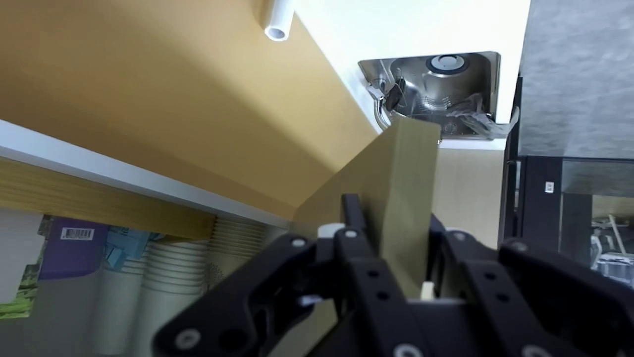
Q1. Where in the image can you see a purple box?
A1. <72, 243>

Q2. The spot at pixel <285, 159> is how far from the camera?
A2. 108.1 centimetres

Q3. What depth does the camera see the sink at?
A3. 190.7 centimetres

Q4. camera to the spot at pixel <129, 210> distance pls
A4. 35.5 centimetres

